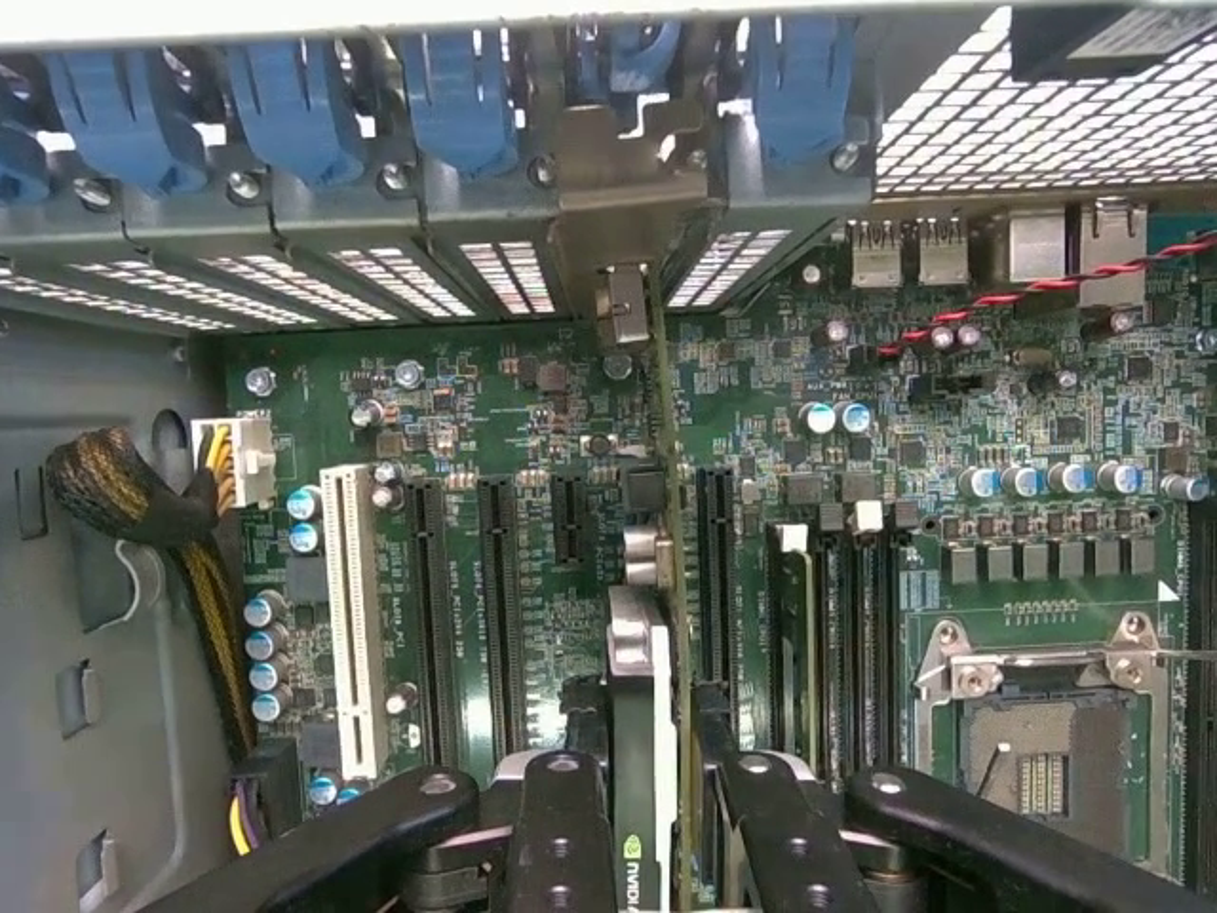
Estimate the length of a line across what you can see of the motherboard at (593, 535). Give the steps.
True size ≈ 27.5 cm
Endpoints: (242, 515), (1189, 569)
Size in the image = √((1189 − 242)² + (569 − 515)²) = 949 px
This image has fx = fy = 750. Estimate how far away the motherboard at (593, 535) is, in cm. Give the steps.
Distance = focal length × true size ÷ size in the image = 750 × 27.5 ÷ 949 = 21.7 cm
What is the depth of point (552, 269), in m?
0.139
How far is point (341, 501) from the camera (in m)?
0.199
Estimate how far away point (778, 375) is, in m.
0.212
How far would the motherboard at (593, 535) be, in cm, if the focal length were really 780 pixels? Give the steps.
Distance = focal length × true size ÷ size in the image = 780 × 27.5 ÷ 949 = 22.6 cm
